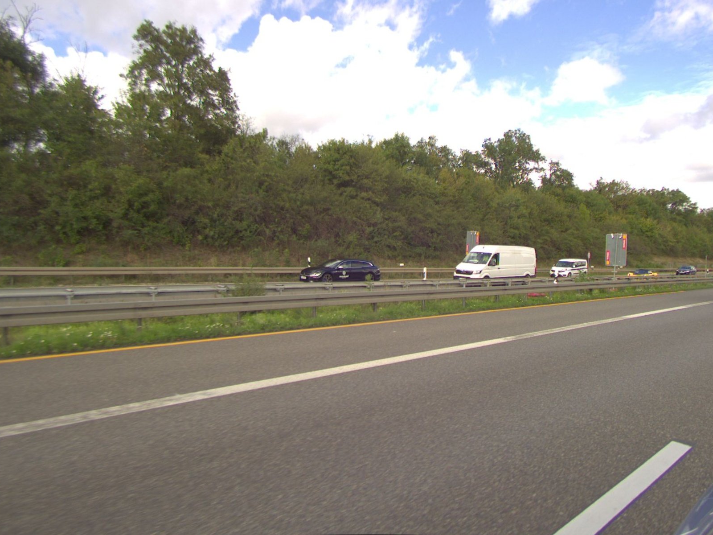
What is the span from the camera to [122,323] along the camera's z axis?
931 cm

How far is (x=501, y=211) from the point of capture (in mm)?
49555

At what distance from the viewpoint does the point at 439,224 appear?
38742 mm

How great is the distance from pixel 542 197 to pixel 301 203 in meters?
35.9

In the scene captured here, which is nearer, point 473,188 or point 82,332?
point 82,332

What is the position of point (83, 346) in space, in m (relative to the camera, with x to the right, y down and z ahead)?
(-4.58, 1.27, 7.64)

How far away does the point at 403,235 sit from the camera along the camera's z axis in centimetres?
3489

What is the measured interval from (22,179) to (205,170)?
10.3 metres

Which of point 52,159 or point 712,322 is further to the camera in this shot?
point 52,159

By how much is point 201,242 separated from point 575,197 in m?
64.2

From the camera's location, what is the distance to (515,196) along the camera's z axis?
5046cm

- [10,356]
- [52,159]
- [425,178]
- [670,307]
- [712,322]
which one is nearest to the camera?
[10,356]

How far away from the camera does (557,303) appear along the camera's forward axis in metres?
16.6

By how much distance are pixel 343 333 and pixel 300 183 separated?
26.6 meters

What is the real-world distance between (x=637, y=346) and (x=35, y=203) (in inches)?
993

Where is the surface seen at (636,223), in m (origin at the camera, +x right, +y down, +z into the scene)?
(47.81, -7.21, 73.77)

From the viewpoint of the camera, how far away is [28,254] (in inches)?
810

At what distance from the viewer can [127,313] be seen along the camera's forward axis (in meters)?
8.25

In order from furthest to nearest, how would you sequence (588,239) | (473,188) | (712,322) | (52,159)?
1. (588,239)
2. (473,188)
3. (52,159)
4. (712,322)

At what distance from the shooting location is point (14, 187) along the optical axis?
69.6 ft

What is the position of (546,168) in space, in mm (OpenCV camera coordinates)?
(33101, -16507, 75599)

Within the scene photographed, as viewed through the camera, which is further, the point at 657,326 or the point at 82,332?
the point at 657,326

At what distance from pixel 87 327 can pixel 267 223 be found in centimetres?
2034
